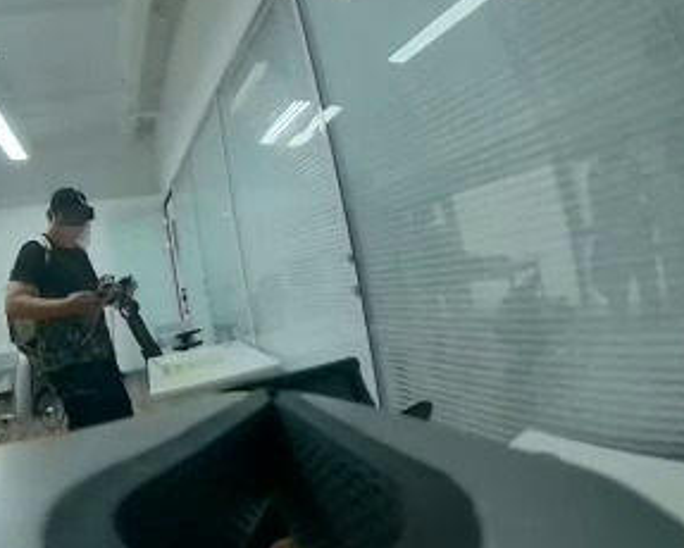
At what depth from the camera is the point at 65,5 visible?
174.6cm

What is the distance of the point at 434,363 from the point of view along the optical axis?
961 mm

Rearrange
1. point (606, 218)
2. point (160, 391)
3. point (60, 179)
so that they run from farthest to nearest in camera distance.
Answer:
point (60, 179)
point (160, 391)
point (606, 218)

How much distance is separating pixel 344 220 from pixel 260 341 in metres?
1.121

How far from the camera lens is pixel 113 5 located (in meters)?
1.952

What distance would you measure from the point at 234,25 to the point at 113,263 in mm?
3363

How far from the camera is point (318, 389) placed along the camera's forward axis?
0.684 metres

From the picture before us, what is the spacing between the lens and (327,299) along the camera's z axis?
1.319 meters

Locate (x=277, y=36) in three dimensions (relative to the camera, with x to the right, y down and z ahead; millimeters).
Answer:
(-238, -961, 1252)

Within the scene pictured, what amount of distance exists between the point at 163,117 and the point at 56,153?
1595mm

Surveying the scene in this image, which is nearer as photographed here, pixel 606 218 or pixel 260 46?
pixel 606 218

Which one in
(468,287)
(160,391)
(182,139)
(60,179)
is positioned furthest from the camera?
(60,179)

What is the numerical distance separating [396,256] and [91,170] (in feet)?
14.140

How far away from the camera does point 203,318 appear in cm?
308.2

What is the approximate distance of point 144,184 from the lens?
3.941 metres

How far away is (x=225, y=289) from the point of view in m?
2.366

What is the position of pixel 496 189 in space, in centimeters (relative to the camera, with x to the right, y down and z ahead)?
(32.1, -16.5, 71.5)

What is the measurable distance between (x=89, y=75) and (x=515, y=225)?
3.819m

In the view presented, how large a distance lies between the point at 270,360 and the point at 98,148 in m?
3.808

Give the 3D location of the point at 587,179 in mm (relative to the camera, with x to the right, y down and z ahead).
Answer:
(428, -146, 565)

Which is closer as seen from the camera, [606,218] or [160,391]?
[606,218]

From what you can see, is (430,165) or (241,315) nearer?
(430,165)

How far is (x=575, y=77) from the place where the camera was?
524 mm
